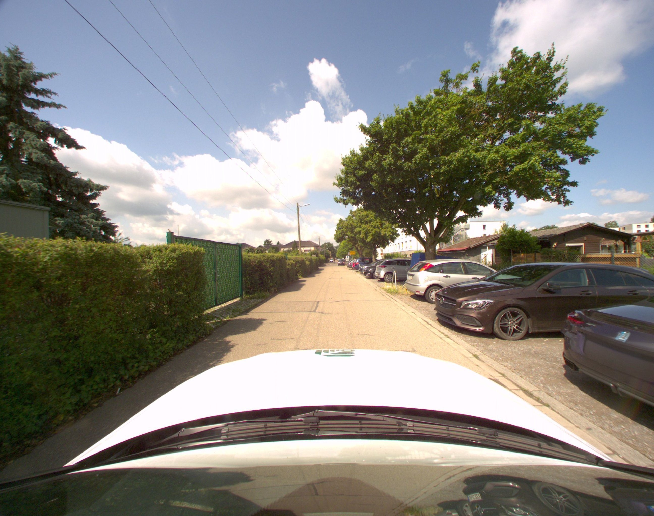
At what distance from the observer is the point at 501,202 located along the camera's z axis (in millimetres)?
11095

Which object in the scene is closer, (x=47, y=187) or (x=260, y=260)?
(x=260, y=260)

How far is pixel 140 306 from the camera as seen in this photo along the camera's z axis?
342 cm

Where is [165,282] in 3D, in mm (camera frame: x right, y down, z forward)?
(-3057, 474, 4508)

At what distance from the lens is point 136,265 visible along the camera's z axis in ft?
11.0

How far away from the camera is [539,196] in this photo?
838cm

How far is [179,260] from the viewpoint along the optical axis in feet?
14.6

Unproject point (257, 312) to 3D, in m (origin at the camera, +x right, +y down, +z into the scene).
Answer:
(-2.13, 1.58, 7.03)

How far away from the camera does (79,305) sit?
2624mm

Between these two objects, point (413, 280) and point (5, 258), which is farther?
point (413, 280)

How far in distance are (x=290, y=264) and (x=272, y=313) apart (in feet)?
28.4

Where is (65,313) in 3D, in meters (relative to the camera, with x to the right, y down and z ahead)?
(-2.74, 0.58, 2.52)

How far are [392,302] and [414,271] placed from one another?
1325mm

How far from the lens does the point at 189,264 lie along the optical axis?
4.60m

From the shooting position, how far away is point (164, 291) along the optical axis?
4.26 meters

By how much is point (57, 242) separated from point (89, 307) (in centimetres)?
84

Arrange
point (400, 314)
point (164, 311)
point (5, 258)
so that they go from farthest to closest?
point (400, 314) > point (164, 311) > point (5, 258)

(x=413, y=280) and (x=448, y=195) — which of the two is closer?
(x=413, y=280)

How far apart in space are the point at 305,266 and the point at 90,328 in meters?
19.6

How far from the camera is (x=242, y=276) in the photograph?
31.6 feet

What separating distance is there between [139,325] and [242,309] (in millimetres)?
4116

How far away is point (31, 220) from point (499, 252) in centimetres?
1870

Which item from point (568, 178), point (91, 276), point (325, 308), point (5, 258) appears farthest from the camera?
point (568, 178)
